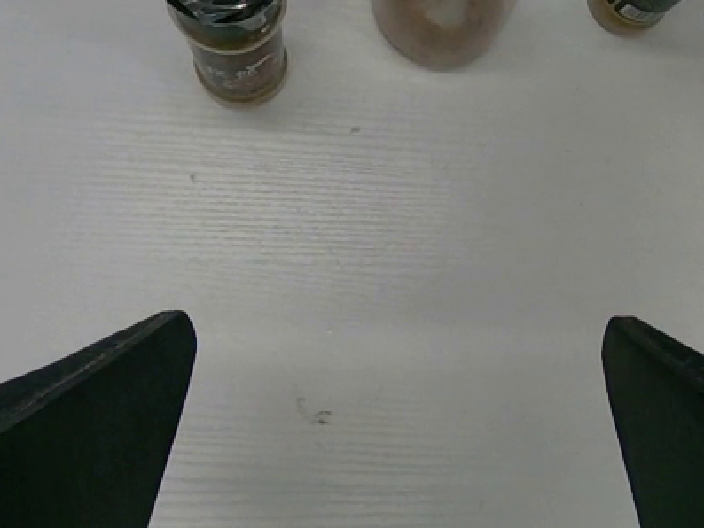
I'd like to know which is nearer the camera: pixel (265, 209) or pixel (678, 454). pixel (678, 454)
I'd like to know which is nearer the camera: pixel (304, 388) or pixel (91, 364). pixel (91, 364)
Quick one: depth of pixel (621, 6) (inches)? approx. 12.0 in
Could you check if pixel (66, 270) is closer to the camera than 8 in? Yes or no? no
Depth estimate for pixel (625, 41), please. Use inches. approx. 12.8 in
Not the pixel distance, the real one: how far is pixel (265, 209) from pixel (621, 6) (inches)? approx. 7.4 in
